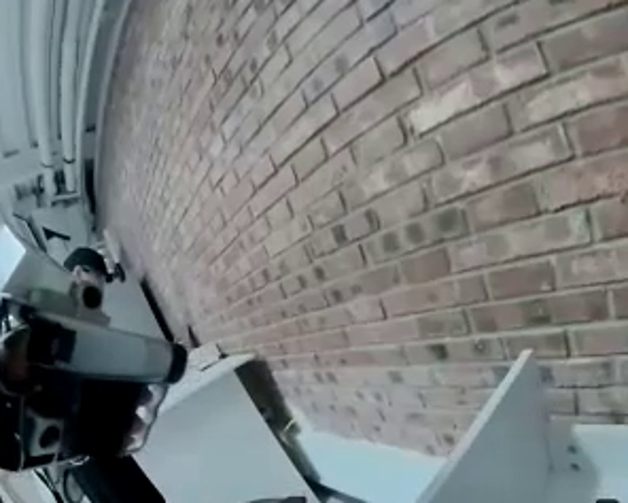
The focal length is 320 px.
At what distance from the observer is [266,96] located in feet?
2.65

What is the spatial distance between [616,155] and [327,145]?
51.8 cm

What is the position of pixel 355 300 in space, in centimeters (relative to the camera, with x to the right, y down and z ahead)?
(9.2, 11.0, 74.4)

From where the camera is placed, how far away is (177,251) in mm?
1651

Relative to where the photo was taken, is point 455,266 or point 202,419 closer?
point 455,266

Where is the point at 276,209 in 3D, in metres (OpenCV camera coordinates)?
(-0.095, -0.108, 0.886)

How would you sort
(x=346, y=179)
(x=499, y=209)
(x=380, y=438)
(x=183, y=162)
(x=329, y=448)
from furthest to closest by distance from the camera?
(x=183, y=162) → (x=329, y=448) → (x=380, y=438) → (x=346, y=179) → (x=499, y=209)

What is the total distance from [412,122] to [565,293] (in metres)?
0.37

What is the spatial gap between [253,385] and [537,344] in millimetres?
1213

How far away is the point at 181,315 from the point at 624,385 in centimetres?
214.5

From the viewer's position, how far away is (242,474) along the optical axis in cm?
107.6

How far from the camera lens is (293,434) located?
1256 millimetres

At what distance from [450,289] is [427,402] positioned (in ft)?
1.01

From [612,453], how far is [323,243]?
690 millimetres

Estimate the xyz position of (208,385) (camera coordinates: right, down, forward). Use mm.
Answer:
(-402, 454, 1143)

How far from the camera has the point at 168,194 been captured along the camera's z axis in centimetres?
150.5

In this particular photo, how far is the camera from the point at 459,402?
0.57m

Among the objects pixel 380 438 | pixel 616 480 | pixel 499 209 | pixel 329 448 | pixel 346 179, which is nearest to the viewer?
pixel 616 480

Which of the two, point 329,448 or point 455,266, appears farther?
point 329,448

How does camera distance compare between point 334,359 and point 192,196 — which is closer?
point 334,359

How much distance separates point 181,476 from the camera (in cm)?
98.6

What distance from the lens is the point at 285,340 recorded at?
1.07m

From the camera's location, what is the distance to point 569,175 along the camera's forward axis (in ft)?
1.12
